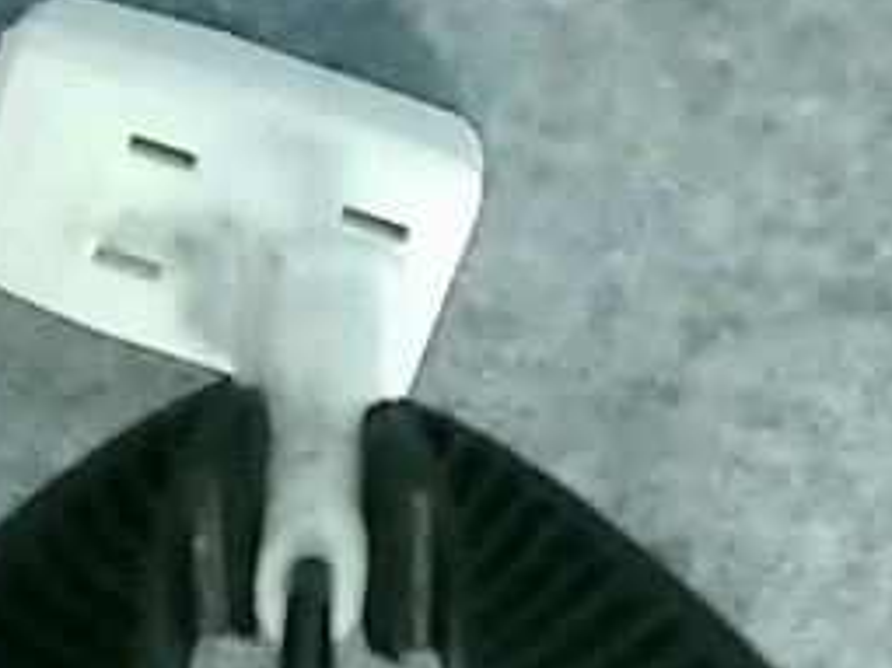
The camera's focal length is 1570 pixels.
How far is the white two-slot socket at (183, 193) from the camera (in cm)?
15.0
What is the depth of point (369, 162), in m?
0.141
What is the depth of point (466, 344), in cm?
16.4
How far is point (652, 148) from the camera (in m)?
0.155
